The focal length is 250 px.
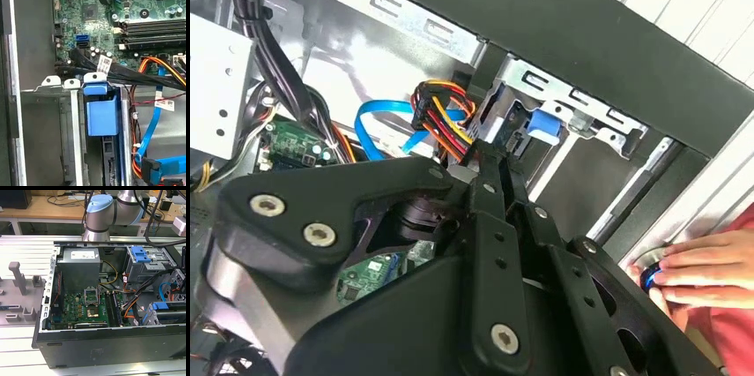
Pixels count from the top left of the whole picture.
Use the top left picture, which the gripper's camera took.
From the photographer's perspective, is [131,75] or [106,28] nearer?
[131,75]

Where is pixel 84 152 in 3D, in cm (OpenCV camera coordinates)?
(-0.6, 4.7, 19.7)

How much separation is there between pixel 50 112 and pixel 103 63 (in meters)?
0.102

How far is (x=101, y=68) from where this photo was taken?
0.264 m

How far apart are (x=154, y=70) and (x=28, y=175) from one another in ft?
0.600

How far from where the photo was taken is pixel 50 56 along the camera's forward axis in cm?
31.3

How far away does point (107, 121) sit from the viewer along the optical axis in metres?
0.186

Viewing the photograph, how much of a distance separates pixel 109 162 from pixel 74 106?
5.1 centimetres

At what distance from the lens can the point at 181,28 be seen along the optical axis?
307 millimetres

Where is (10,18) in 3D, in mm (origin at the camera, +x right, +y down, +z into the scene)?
(-60, -54, 192)

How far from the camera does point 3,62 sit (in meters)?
0.188

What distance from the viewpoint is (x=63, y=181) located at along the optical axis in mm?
333

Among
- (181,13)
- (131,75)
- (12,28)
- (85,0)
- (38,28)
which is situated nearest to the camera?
(12,28)

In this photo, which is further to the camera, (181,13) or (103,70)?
(181,13)

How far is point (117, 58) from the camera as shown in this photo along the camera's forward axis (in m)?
0.328

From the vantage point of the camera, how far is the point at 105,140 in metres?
0.190
